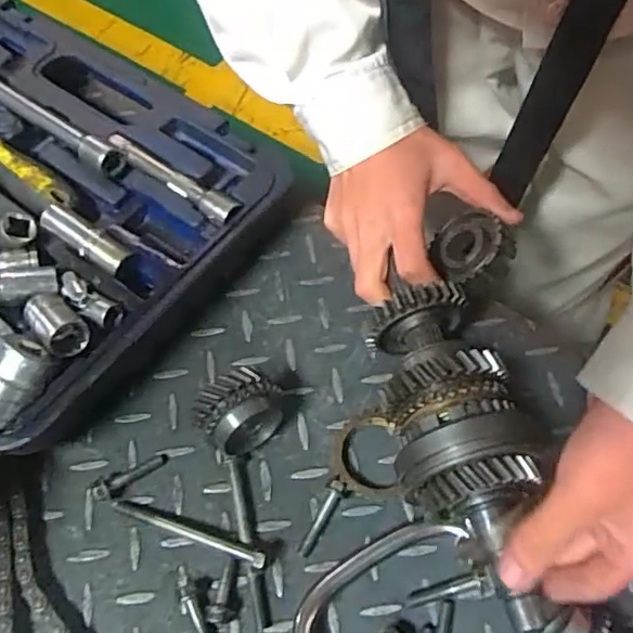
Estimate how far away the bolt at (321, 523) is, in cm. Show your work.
Endpoints: (344, 484), (298, 553)
Real size ≈ 4.8 cm
Size in pixels = sqrt((344 - 298)^2 + (553 - 484)^2) = 83 px
Focal length ≈ 620 px
Distance = focal length * real size / size in pixels = 620 * 4.8 / 83 = 35.9 cm
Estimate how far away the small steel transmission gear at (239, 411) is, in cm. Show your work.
Endpoints: (209, 441), (280, 387)
Real size ≈ 5.5 cm
Size in pixels = sqrt((280 - 209)^2 + (441 - 387)^2) = 89 px
Distance = focal length * real size / size in pixels = 620 * 5.5 / 89 = 38.3 cm
